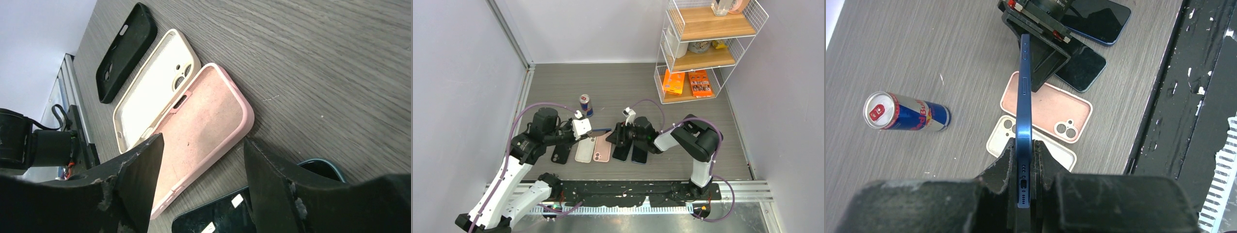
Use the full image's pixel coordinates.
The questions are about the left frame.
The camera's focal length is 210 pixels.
(1) If I'm looking through this camera, how far away is the point at (201,159)? [cm] Format: JSON
Solution: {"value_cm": 18.1}
(2) What's the straight distance from the point at (384,15) over to the empty pink phone case at (199,126)? [cm] Format: JSON
Solution: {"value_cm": 14.2}
(3) Which is at a greater distance from the camera, the empty pink phone case at (199,126) or the point at (137,108)? Format: JSON
Solution: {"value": "point at (137,108)"}
